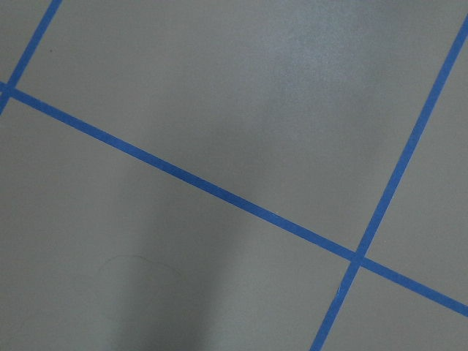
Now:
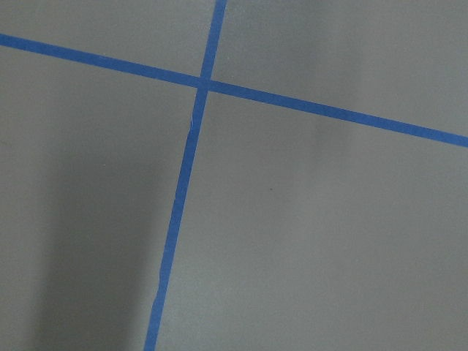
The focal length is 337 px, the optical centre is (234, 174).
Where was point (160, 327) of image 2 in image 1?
out of view
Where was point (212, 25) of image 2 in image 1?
[377, 208]
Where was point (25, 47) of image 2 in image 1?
[212, 192]
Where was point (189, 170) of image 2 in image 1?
[326, 334]
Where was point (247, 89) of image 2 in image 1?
[396, 273]
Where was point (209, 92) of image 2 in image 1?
[360, 268]
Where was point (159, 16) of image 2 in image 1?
[332, 190]
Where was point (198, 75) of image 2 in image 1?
[354, 250]
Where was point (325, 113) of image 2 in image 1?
[463, 312]
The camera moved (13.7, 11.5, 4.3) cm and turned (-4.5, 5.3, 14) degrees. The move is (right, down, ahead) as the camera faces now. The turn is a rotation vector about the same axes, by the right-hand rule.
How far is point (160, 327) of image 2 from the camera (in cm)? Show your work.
Same point in image 1: out of view, so can't triangulate
Estimated depth ≈ 31.8 cm
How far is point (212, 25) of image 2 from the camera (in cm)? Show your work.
Same point in image 1: (377, 208)
Lens distortion: small
Without the rotation = (377, 208) rotated by (4.5, -5.3, -14) degrees = (342, 150)
Disparity in x = 342 − 212 = 130 px
Pixels from centre = 342 − 234 = 108 px
Depth = (focal length × move right − pixels from centre × move ahead) ÷ disparity = (337 × 13.7 − 108 × 4.3) ÷ 130 = (4616.9 − 464.4) ÷ 130 = 4152.5 ÷ 130 = 31.9 cm
